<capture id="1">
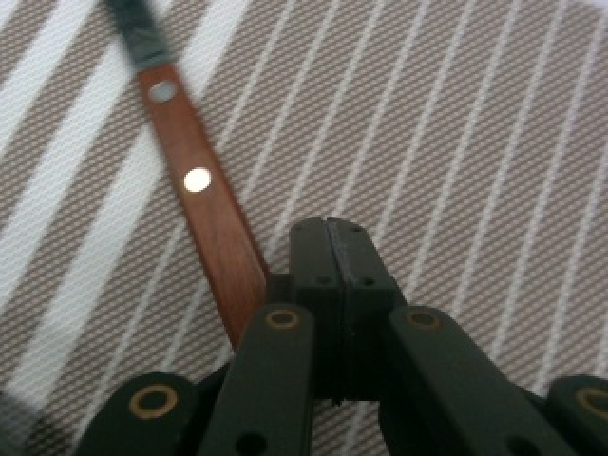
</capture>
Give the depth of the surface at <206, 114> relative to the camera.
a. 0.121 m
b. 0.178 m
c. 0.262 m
a.
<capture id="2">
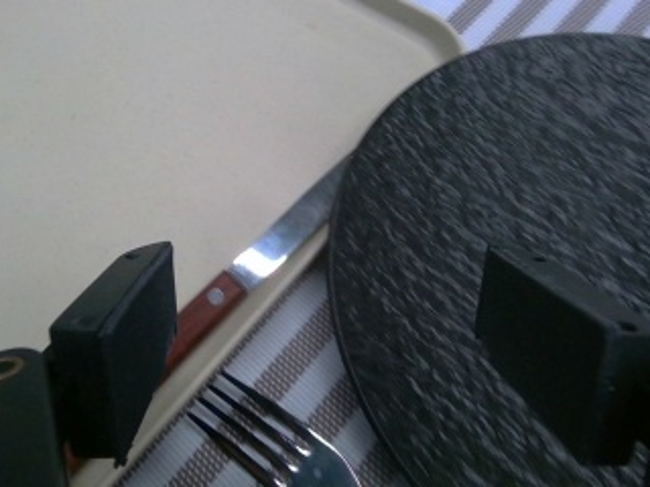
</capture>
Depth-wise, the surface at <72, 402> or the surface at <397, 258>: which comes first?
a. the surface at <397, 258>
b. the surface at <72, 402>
b.
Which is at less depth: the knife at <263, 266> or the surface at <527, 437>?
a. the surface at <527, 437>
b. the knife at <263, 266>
a.
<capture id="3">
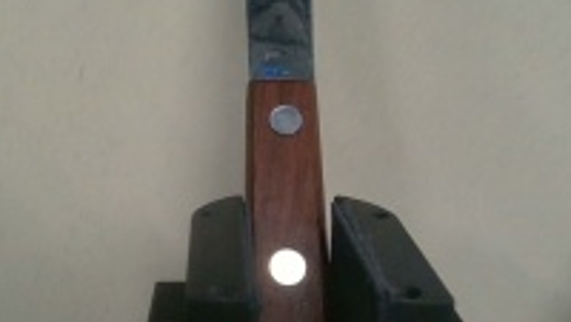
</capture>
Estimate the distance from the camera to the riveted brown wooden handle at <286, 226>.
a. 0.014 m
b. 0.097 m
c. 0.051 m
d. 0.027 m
b.
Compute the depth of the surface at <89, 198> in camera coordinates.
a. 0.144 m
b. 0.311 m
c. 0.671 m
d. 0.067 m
a.
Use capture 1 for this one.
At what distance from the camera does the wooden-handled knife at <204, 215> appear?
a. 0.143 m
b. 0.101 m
b.
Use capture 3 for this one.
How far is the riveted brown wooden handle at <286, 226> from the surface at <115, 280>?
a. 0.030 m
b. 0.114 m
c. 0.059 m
c.
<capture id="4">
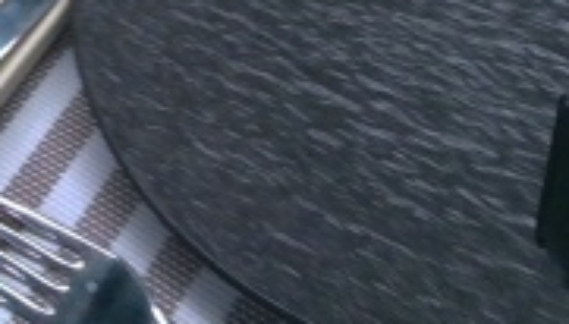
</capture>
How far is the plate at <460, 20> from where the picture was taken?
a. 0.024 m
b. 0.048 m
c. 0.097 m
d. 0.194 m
d.
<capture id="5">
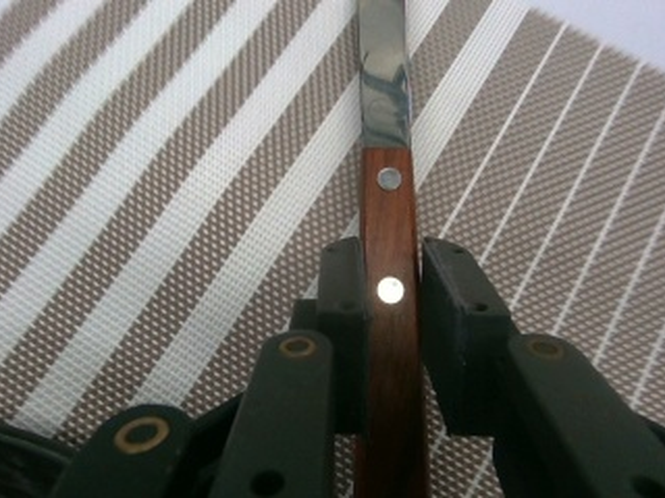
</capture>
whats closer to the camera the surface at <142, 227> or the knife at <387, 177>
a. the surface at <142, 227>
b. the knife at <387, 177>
b.
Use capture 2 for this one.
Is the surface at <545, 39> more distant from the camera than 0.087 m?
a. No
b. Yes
b.
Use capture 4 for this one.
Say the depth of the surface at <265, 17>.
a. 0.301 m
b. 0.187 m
b.
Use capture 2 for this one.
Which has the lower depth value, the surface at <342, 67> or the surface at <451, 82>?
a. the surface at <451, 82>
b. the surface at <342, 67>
a.
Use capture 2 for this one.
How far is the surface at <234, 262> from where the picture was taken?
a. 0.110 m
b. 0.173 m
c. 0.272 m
b.
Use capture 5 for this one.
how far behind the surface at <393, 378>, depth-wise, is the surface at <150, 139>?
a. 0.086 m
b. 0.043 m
b.
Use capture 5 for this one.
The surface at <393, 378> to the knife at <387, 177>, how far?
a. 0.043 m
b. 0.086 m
a.
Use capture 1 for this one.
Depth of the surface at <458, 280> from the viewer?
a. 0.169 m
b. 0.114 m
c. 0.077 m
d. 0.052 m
b.
